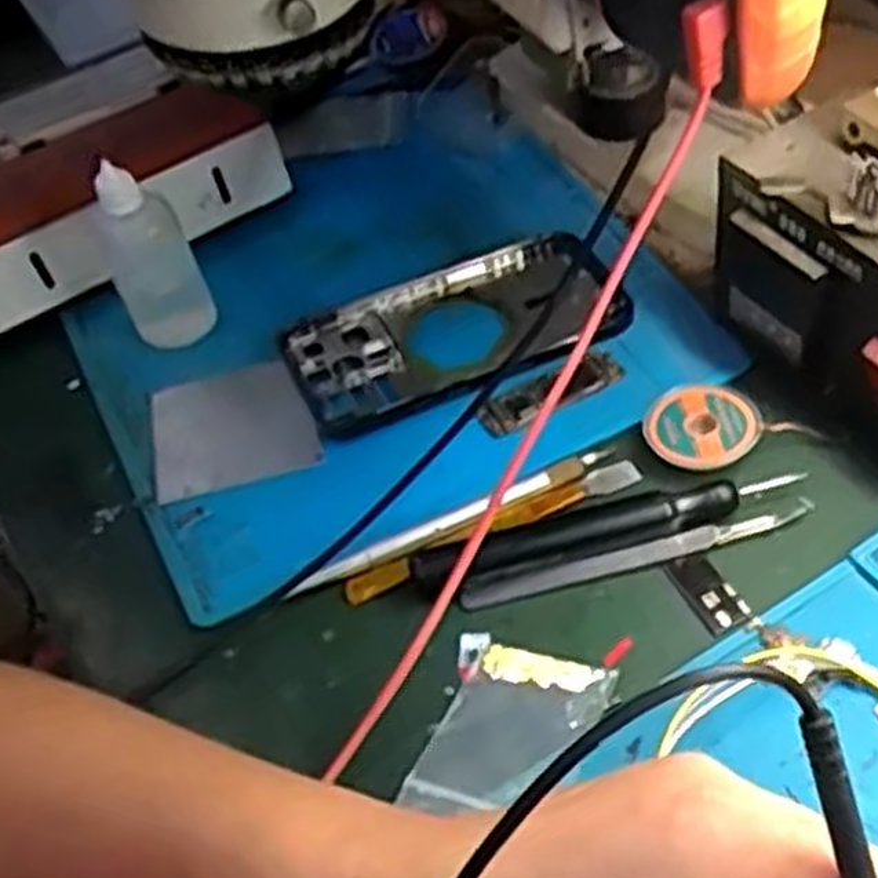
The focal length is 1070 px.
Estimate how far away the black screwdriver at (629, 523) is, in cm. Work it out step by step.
Edges: (411, 572), (805, 476)
Actual size parallel to the image plane ≈ 15.1 cm
Size in pixels = √((805 − 411)² + (572 − 476)²) = 406 px
Distance from the camera = focal length × actual size ÷ size in pixels = 1070 × 15.1 ÷ 406 = 39.8 cm
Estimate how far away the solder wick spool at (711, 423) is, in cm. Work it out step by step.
Edges: (641, 427), (765, 427)
Actual size parallel to the image plane ≈ 5.0 cm
Size in pixels = 765 − 641 = 124 px
Distance from the camera = focal length × actual size ÷ size in pixels = 1070 × 5.0 ÷ 124 = 43.1 cm
